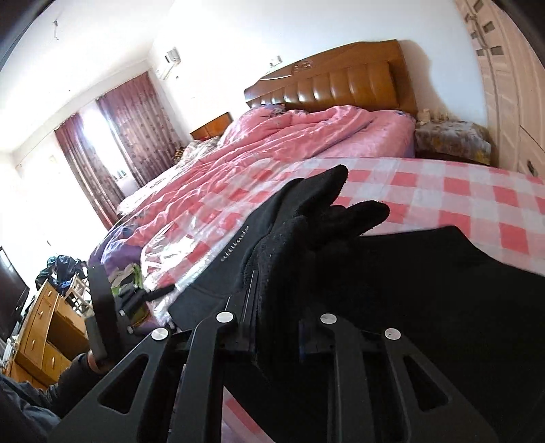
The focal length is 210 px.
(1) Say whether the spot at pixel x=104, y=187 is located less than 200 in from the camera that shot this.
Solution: Yep
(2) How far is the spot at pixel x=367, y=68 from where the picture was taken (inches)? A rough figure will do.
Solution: 44
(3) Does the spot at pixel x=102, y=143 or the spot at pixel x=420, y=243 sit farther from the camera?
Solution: spot at pixel x=102, y=143
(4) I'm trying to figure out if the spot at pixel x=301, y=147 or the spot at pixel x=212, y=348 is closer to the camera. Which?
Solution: spot at pixel x=212, y=348
